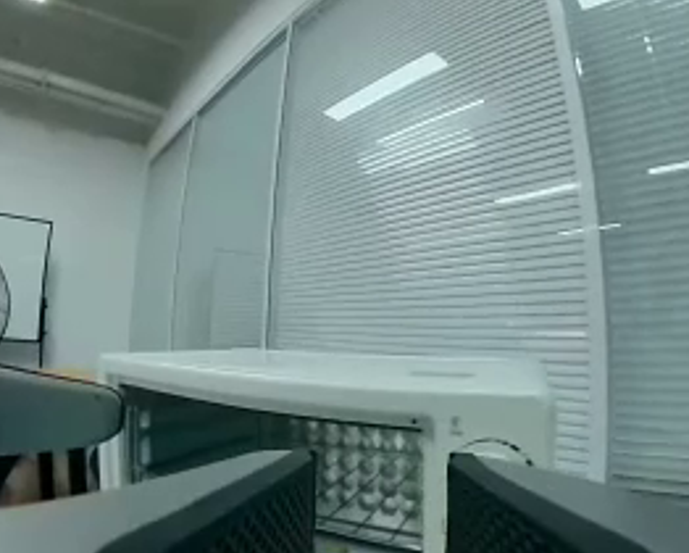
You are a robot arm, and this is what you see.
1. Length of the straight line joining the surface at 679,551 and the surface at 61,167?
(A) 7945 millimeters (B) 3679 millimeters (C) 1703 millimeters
B
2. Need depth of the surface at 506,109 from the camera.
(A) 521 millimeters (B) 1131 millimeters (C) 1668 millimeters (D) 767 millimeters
D
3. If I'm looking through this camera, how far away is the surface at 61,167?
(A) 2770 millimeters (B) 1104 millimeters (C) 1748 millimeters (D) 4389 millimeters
A
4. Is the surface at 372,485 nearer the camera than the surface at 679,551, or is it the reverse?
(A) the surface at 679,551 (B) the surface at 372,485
A
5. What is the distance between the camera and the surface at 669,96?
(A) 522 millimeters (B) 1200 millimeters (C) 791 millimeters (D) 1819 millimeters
A
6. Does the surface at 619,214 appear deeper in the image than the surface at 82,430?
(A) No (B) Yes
B
